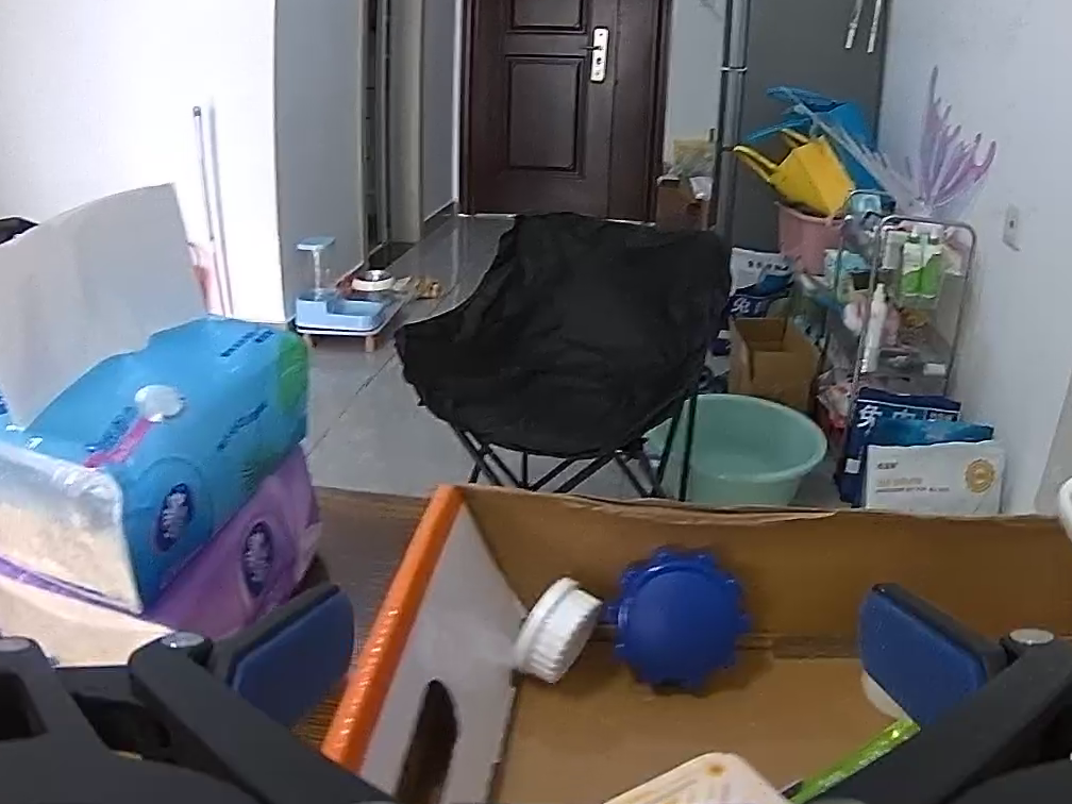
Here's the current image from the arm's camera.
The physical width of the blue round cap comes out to 5.1 cm.
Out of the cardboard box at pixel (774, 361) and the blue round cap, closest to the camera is the blue round cap.
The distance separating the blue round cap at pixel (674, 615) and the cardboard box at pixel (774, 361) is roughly 181.5 cm.
